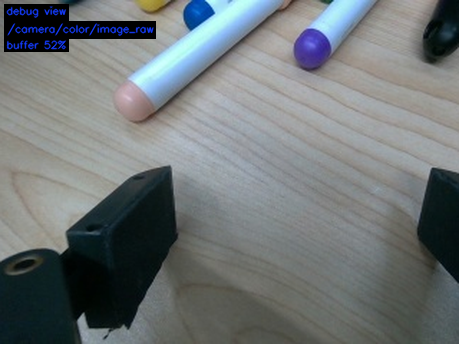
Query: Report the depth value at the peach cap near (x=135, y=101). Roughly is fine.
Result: Roughly 11 cm from the viewpoint.
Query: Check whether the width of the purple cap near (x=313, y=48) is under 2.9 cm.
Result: yes
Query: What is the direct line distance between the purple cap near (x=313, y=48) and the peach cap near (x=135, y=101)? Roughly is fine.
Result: Somewhere around 7 cm.
